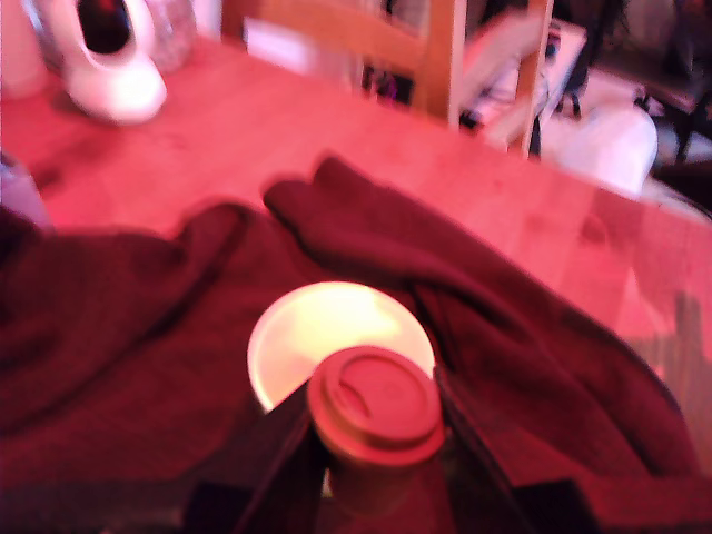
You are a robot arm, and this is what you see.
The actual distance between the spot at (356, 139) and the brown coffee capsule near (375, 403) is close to 430 mm.
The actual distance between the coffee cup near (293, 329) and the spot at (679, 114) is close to 2680 mm.
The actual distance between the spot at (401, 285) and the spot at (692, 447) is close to 192 mm.
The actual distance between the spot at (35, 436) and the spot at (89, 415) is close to 25 mm.
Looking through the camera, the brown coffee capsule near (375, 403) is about 98 mm away.
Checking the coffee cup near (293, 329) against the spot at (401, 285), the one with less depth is the coffee cup near (293, 329).
